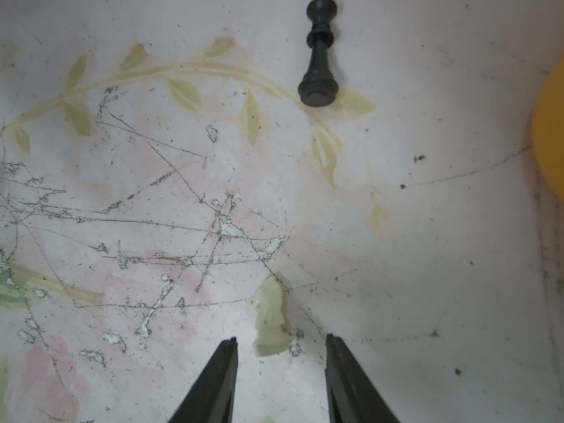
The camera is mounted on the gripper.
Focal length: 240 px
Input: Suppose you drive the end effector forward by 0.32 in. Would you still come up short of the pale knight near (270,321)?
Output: Yes.
